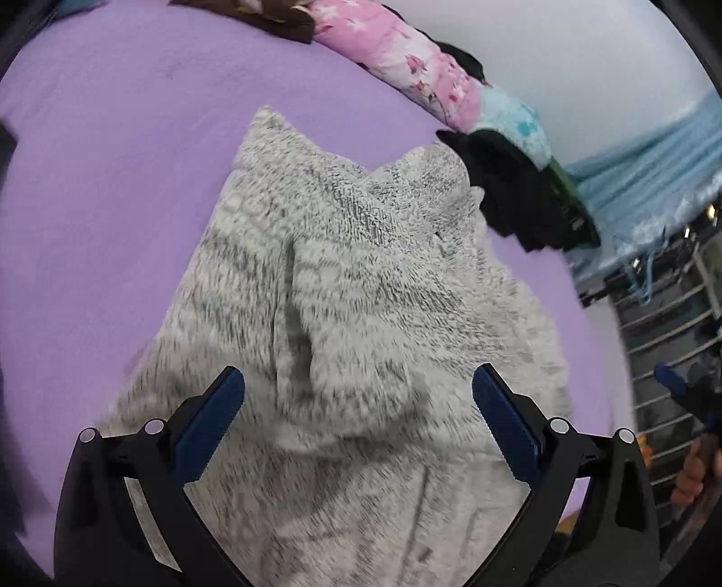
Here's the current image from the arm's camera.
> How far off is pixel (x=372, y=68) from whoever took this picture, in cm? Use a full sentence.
The distance from the camera to pixel (x=372, y=68) is 53.8 cm.
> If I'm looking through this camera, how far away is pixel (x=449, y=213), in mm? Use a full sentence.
The z-distance from the camera to pixel (x=449, y=213) is 334 mm.
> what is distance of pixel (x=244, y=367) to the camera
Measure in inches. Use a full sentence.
From where the picture was taken, pixel (x=244, y=367) is about 5.9 in away.
